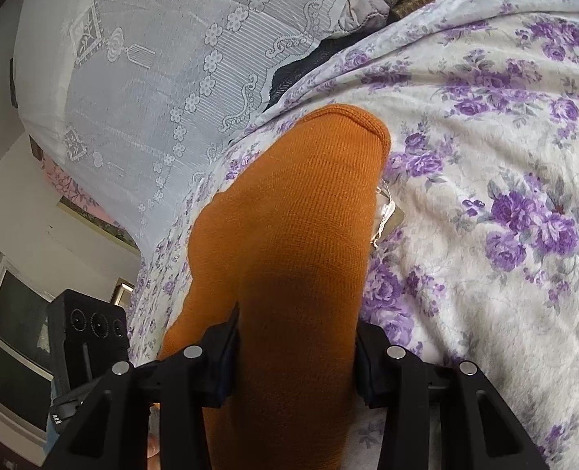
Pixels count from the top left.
How far is the point at (152, 126) beyond the point at (346, 168) as seen from the camera? A rough figure will do. Answer: The point at (152, 126) is 459 mm farther back.
In this picture, how far from the camera is the point at (100, 188)? A rough figure will do. Answer: Roughly 788 mm from the viewpoint.
Give the depth of the point at (397, 281) relative to the camera. A rough figure will do. Answer: The depth is 107 mm.
